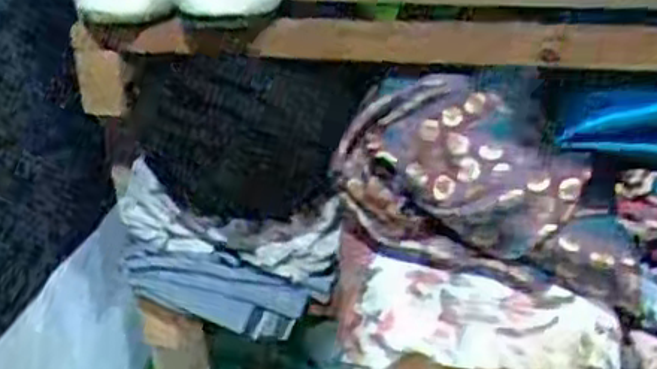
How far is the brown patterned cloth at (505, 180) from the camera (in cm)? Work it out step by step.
Edge pixels: (331, 169), (634, 247)
Real size ≈ 23.2 cm
Size in the image = √((634 - 331)² + (247 - 169)²) = 313 px
Focal length ≈ 930 px
Distance from the camera = focal length · real size / size in the image = 930 · 23.2 / 313 = 68.9 cm
